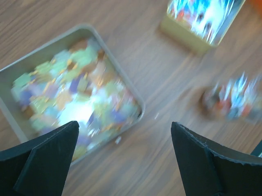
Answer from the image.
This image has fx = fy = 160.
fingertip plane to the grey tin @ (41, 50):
16 cm.
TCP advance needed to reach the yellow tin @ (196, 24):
25 cm.
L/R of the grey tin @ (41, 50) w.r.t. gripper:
Left.
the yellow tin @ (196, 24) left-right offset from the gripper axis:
Right: 14 cm.
